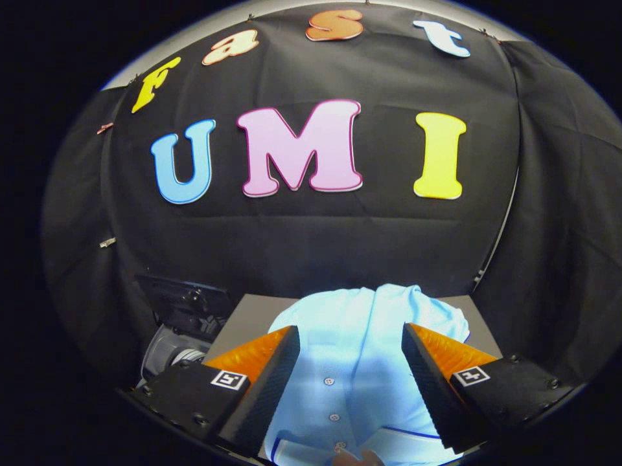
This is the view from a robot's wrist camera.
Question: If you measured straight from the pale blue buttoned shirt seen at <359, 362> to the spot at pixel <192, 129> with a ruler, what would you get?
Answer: Around 82.1 centimetres, point to point.

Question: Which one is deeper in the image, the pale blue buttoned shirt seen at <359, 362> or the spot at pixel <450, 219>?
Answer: It would be the spot at pixel <450, 219>.

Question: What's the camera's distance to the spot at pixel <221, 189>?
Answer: Roughly 63.8 centimetres from the viewpoint.

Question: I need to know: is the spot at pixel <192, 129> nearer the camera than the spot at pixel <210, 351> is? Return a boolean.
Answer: False

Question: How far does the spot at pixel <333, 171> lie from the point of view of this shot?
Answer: 56.9 centimetres, roughly.

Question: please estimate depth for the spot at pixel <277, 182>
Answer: Depth: 60.6 centimetres.

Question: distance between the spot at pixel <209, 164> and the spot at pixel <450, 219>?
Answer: They're about 80.6 centimetres apart.

